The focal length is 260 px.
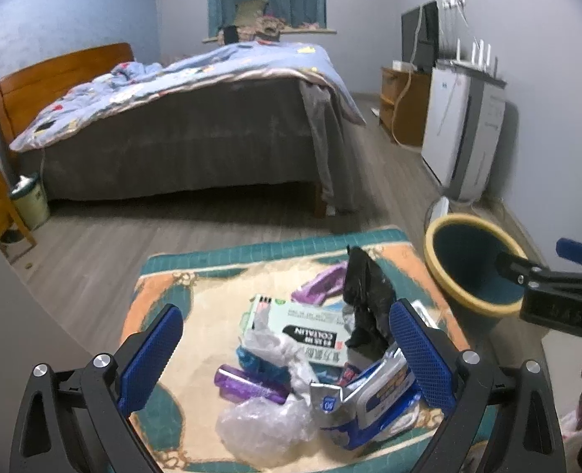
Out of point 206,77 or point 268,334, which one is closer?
point 268,334

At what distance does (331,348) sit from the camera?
28.1 cm

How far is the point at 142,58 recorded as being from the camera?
218.9 cm

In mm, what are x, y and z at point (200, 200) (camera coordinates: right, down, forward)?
(-385, -152, 1040)

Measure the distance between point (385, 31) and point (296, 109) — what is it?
270.0 centimetres

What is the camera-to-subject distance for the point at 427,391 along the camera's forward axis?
0.232 ft

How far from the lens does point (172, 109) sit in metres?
0.75

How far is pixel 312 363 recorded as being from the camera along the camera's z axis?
273 mm

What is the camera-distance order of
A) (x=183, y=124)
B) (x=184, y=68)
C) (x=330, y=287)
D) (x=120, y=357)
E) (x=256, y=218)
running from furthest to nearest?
1. (x=184, y=68)
2. (x=256, y=218)
3. (x=183, y=124)
4. (x=330, y=287)
5. (x=120, y=357)

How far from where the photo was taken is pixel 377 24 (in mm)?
2117

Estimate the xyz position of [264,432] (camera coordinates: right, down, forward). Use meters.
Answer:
(-0.026, 0.198, 0.204)

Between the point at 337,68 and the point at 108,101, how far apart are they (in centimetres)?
269.2

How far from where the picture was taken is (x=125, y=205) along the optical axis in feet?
3.44

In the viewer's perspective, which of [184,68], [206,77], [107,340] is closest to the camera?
[107,340]

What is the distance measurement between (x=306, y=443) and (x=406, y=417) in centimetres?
11.5

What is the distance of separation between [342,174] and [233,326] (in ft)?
2.06

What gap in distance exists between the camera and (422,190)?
1.07m

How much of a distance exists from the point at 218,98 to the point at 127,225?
0.64 m

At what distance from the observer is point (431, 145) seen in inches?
44.16

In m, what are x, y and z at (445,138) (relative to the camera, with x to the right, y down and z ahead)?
(0.702, -0.444, 0.960)

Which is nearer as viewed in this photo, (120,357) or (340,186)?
(120,357)

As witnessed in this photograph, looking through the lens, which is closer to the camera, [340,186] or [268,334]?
[268,334]

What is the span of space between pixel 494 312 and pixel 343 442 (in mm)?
298
